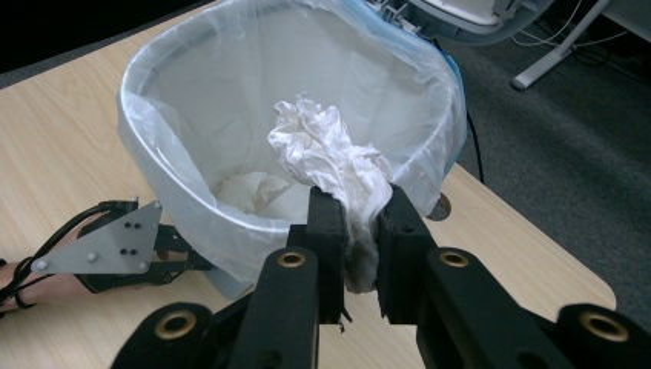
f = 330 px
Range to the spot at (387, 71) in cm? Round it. Around 28 centimeters.
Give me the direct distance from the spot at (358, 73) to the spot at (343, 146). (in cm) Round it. Close to 22 centimeters.
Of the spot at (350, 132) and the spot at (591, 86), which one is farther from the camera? The spot at (591, 86), by depth.
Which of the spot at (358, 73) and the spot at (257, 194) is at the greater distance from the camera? The farther one is the spot at (257, 194).
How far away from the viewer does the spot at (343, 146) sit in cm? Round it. Around 11 centimeters.
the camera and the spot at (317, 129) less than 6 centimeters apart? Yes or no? No
